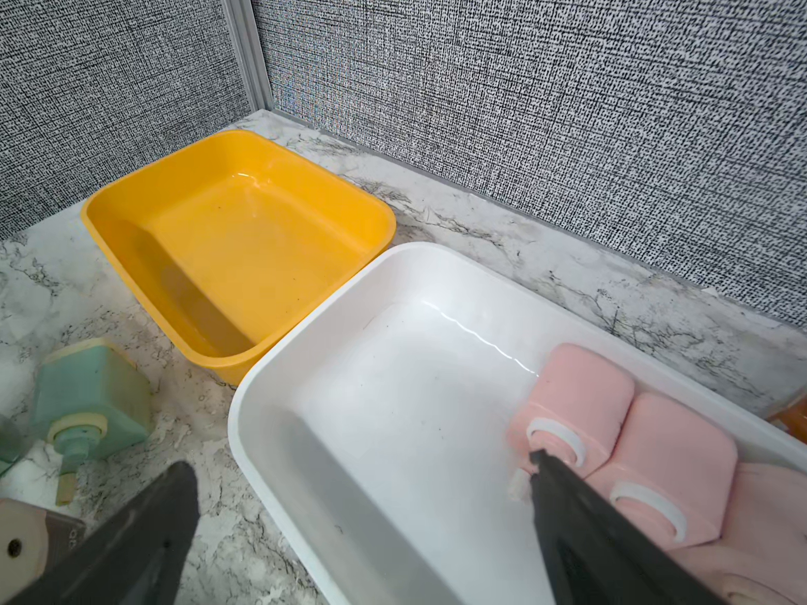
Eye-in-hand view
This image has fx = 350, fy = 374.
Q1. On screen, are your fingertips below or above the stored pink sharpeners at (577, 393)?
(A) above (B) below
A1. (B) below

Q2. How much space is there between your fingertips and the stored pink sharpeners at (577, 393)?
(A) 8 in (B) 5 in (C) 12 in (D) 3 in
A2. (A) 8 in

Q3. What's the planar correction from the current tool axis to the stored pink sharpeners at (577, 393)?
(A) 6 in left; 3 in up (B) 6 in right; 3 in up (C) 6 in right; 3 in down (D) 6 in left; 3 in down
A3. (C) 6 in right; 3 in down

